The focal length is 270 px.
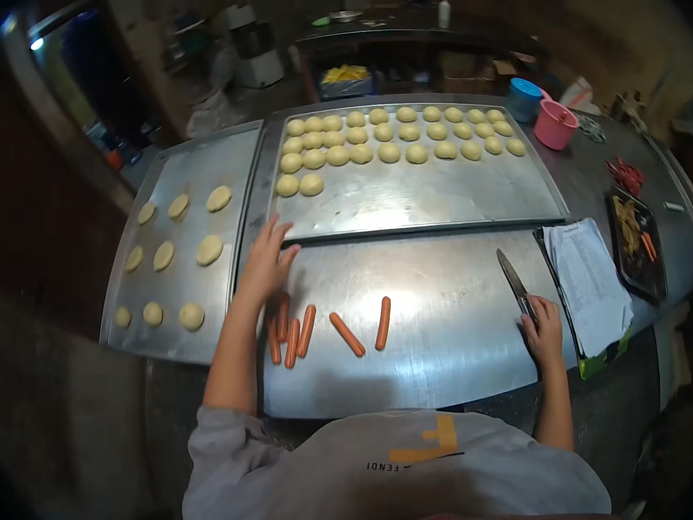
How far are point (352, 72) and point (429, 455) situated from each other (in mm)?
1979

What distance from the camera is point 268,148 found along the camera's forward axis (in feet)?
2.463

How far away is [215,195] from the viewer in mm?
609

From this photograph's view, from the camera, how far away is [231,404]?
1.047 feet

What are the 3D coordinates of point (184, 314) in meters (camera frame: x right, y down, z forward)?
(-0.327, 0.112, 0.458)

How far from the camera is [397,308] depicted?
0.462 metres

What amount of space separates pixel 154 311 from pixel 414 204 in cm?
63.9

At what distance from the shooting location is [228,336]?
1.116 ft

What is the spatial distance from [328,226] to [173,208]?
47.6cm

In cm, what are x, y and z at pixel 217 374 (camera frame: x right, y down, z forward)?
(-18.3, 16.4, 32.3)

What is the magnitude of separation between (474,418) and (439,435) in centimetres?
5.2

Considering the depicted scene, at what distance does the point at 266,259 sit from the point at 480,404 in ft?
4.348

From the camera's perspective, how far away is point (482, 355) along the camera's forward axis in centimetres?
40.4

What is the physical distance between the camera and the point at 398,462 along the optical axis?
20.2 cm

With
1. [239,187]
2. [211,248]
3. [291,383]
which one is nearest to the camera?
[291,383]

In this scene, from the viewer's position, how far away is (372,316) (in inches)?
18.06

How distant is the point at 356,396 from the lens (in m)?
0.406

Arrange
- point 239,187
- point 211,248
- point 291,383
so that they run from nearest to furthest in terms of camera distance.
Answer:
point 291,383, point 211,248, point 239,187

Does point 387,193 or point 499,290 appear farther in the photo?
point 387,193

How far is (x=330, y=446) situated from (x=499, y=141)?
0.772m

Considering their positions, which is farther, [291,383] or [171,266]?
[171,266]

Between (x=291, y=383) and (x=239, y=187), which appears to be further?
(x=239, y=187)

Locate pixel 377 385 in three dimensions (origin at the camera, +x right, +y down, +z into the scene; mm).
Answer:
(52, 209, 409)
